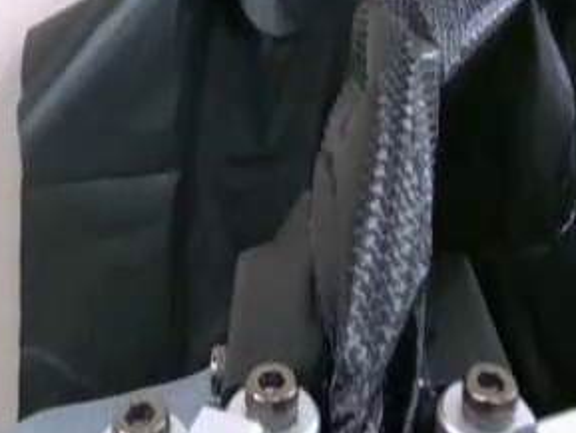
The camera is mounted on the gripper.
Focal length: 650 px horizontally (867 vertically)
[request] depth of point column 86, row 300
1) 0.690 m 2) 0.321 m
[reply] 2
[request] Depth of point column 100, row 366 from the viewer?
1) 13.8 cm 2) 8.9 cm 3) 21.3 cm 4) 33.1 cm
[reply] 4
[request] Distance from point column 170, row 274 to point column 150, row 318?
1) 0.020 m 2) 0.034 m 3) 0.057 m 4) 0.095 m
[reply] 1
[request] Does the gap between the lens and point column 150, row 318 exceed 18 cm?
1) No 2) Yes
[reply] 2
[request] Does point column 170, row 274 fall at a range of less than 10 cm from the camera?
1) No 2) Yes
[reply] 1
